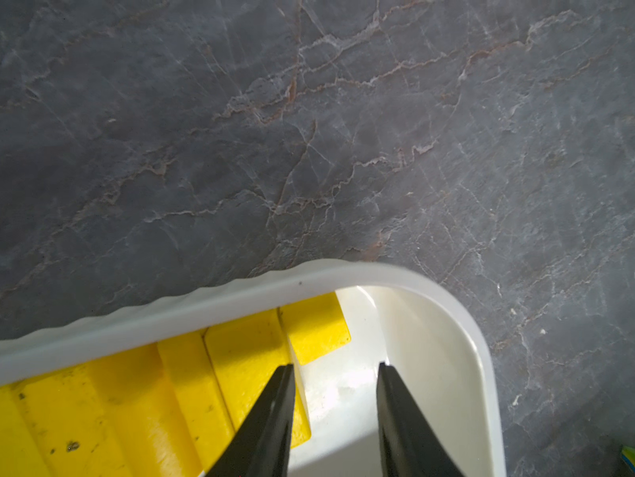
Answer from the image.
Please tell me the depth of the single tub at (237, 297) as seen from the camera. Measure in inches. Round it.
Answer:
3 inches
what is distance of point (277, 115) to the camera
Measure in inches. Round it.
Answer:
5 inches
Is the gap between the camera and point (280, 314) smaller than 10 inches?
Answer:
Yes
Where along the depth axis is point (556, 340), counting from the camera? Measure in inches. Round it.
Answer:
7 inches
